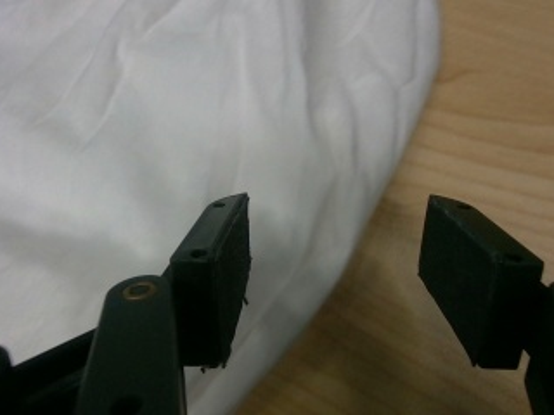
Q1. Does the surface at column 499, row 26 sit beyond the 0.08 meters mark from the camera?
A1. Yep.

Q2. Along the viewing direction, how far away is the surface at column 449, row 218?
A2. Around 0.083 meters.

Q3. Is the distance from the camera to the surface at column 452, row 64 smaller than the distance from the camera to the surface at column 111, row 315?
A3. Nope.

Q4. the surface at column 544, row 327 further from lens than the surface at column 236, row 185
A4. Nope.

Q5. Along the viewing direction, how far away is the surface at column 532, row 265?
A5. Around 0.064 meters.

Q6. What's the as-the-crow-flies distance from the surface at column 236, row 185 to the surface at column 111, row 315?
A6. Around 0.097 meters.

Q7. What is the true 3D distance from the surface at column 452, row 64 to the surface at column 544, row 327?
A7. Around 0.126 meters.

